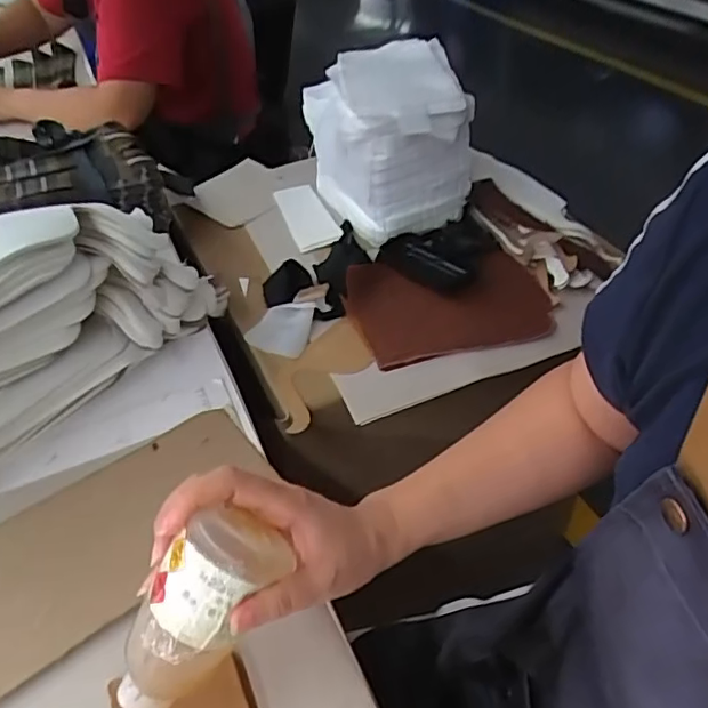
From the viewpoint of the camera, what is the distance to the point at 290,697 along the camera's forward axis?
39.0 centimetres

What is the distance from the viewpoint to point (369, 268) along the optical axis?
71.1cm

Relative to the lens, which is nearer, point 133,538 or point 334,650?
point 334,650

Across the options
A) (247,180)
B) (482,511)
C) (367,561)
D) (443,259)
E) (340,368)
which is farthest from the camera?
(247,180)

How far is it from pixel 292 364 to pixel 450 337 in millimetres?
163

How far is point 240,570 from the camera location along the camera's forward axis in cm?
33.3

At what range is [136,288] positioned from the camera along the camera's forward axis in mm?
580

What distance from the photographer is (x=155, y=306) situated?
1.957 feet

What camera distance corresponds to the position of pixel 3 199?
2.240ft

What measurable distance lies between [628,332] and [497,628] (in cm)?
35.4

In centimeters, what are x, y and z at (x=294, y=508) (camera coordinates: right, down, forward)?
(-3.5, 9.0, 37.2)

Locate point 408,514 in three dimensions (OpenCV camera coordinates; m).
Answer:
(0.036, 0.105, 0.421)

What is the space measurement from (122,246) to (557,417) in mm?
396

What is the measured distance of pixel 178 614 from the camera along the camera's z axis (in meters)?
0.335

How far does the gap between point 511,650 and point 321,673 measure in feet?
0.511

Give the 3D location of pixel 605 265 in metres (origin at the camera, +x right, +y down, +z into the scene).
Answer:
(0.274, -0.096, 0.699)

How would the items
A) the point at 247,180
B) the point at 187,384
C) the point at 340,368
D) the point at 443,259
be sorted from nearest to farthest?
the point at 187,384 → the point at 340,368 → the point at 443,259 → the point at 247,180

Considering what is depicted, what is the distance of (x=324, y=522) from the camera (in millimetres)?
382

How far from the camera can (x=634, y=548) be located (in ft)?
0.913

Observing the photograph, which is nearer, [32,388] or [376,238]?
[32,388]

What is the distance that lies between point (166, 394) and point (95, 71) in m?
0.810

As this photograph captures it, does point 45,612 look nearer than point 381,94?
Yes

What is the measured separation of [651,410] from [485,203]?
0.515 meters
